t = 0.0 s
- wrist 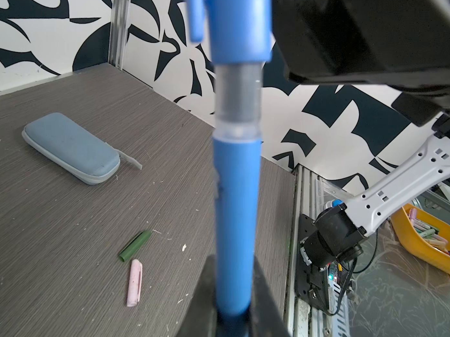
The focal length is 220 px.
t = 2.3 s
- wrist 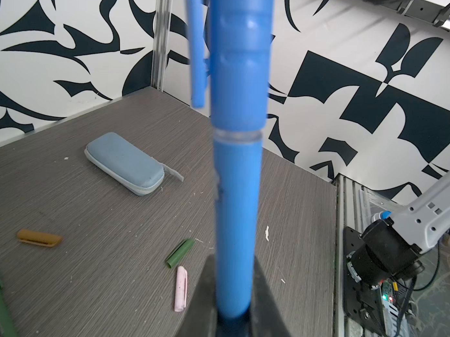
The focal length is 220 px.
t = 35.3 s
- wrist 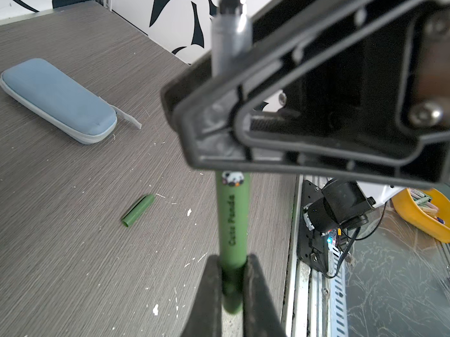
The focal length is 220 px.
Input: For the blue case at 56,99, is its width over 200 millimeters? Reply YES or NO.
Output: NO
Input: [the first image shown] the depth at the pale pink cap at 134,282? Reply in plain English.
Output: The pale pink cap at 134,282 sits about 321 millimeters away.
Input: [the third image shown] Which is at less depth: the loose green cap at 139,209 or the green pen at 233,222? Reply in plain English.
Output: Should be the green pen.
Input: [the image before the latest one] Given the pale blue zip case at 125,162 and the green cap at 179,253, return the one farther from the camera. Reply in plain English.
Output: The pale blue zip case lies farther out.
